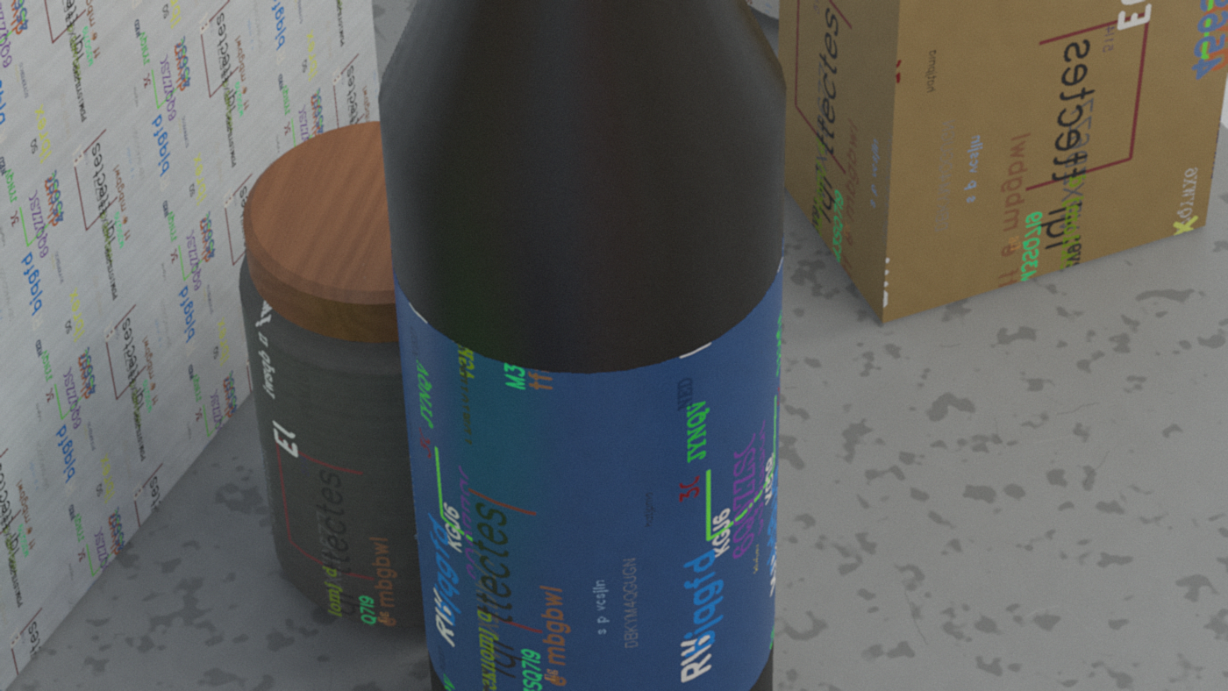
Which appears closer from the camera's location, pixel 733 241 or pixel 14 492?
pixel 733 241

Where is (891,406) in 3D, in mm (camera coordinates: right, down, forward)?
(70, 15, 779)

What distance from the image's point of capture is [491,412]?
0.585 m

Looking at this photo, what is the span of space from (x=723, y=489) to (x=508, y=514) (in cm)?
4.2

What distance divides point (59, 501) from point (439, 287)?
0.175 m

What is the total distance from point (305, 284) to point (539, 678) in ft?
0.323

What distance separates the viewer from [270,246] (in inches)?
26.18

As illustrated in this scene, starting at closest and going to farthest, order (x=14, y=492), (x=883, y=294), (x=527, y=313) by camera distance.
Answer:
(x=527, y=313) → (x=14, y=492) → (x=883, y=294)

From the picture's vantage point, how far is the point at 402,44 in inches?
22.31

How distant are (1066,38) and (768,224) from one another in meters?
0.208

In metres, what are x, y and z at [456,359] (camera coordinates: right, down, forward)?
(-0.030, 0.003, 0.582)

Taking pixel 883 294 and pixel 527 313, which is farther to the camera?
pixel 883 294

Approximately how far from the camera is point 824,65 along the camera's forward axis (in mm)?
788

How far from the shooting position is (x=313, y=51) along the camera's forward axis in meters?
0.762

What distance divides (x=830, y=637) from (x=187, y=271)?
17.5 centimetres

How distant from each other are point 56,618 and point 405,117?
21.9cm

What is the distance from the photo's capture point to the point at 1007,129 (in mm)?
772

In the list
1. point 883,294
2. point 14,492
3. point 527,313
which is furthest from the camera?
point 883,294

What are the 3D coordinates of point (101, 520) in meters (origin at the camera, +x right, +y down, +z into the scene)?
(-0.121, 0.041, 0.733)

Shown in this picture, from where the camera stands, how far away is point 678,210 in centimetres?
55.1

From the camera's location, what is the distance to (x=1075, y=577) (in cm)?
73.5

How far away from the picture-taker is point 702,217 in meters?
0.555
